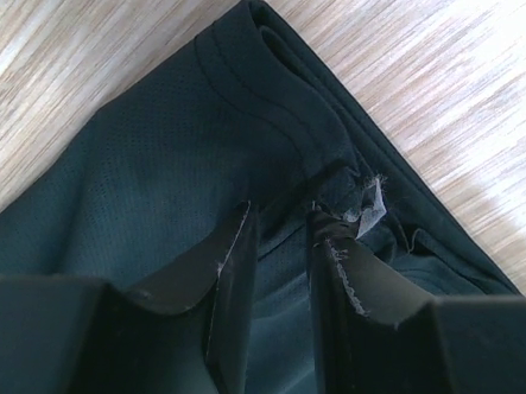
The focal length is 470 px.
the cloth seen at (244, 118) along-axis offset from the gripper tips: 0.02 metres
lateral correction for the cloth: left
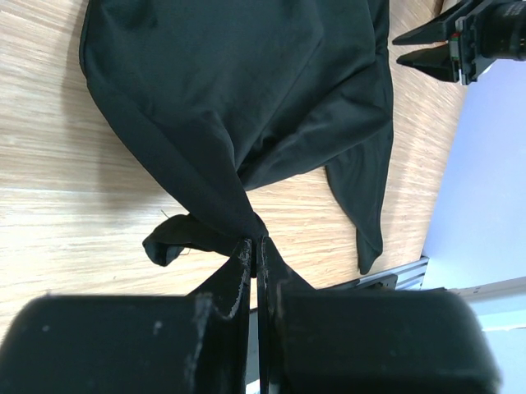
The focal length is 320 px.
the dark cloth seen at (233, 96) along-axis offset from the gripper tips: 0.18 metres
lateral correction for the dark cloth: left
